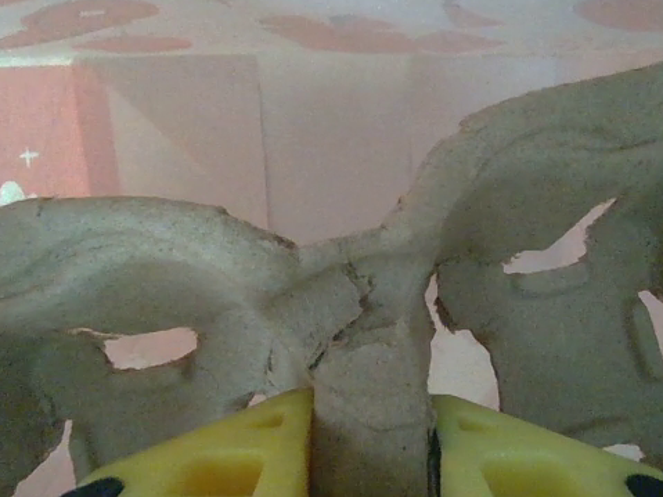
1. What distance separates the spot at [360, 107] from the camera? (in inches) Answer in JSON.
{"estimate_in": 9.0}
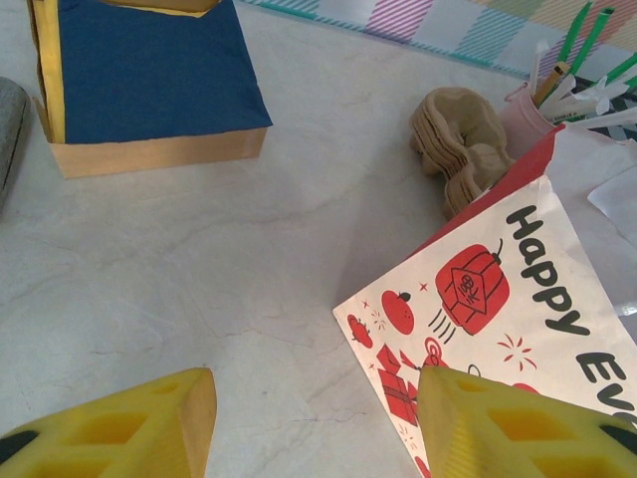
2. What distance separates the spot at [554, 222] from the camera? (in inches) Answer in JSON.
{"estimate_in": 7.3}
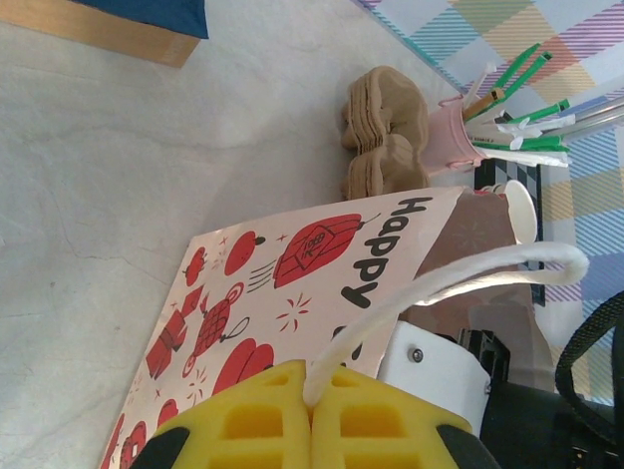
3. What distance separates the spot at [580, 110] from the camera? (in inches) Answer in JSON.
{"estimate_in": 32.8}
